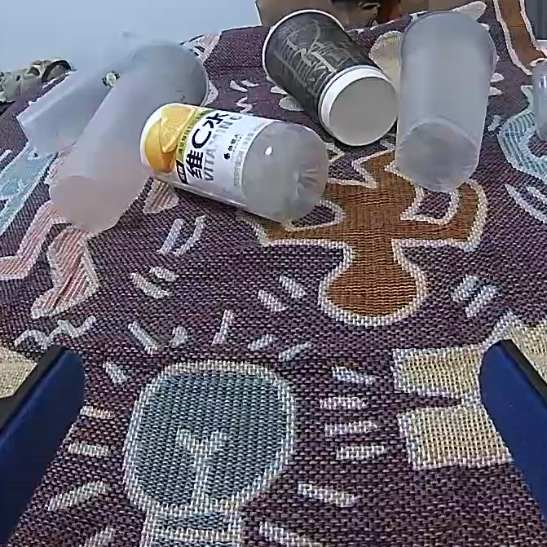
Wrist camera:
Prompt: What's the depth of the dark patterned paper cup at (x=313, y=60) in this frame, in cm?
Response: 39.1 cm

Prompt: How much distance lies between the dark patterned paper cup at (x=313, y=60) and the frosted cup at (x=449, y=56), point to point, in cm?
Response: 10.8 cm

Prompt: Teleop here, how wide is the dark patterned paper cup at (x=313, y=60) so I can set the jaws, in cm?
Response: 6.7 cm

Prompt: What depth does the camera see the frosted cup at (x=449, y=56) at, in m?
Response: 0.356 m

